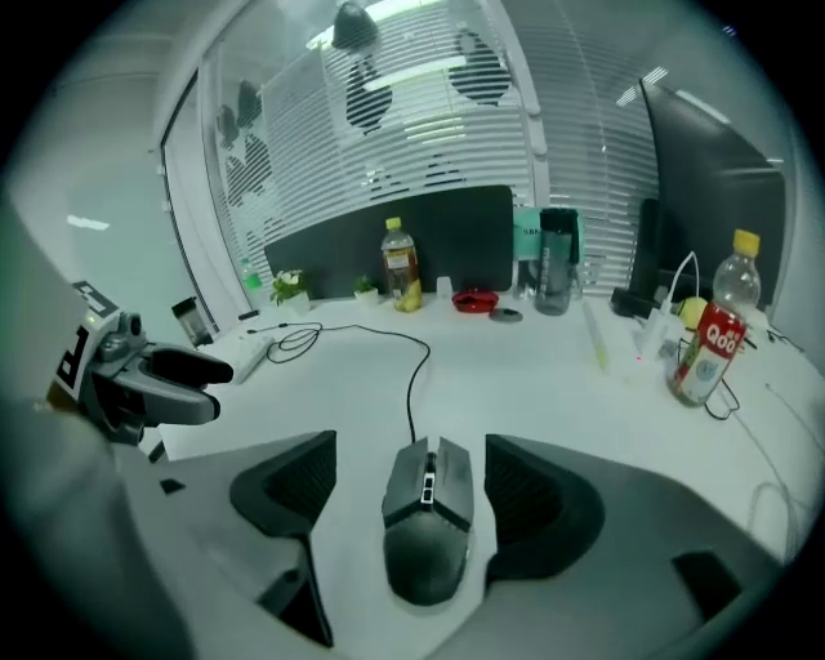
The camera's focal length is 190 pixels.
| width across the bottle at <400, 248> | 6.4cm |
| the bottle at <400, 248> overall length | 19.9cm |
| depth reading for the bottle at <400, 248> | 36.5cm |
